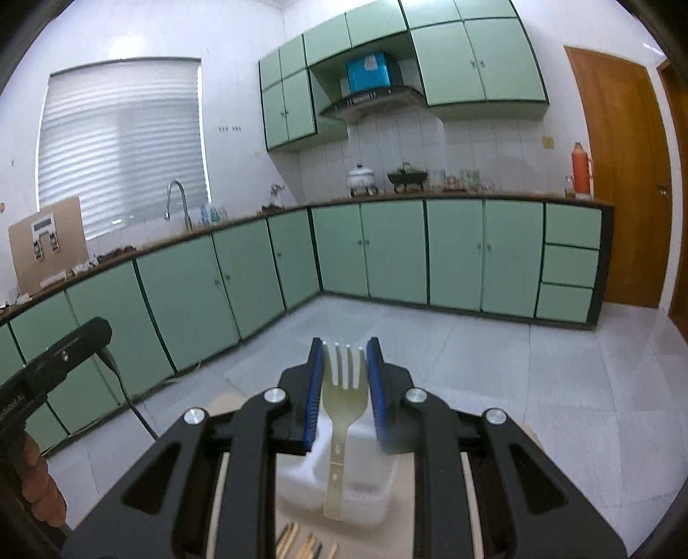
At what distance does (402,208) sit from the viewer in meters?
1.596

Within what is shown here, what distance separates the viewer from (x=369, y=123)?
2.009 metres

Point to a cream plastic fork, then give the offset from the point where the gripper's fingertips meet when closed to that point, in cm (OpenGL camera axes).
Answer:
(344, 396), offset (-0.2, -1.9, 1.1)

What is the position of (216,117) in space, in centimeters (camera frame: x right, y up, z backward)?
(-109.6, 139.6, -172.0)

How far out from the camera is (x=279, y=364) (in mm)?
1390

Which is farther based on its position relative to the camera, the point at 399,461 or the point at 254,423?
the point at 399,461

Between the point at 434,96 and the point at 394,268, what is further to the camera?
the point at 394,268

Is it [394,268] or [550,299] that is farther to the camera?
[394,268]

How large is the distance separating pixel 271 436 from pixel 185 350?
156.0 centimetres

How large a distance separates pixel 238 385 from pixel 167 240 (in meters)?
0.866

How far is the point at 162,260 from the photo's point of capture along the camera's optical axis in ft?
3.761

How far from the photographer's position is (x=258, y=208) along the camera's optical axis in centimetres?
222.4

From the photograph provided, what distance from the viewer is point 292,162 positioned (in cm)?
247.8

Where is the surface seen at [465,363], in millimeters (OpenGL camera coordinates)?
(599, -407, -1175)

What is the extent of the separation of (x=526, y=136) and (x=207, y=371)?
263.1 cm

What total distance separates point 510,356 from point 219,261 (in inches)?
66.92

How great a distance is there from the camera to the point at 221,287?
144.6cm

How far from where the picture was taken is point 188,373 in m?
1.321
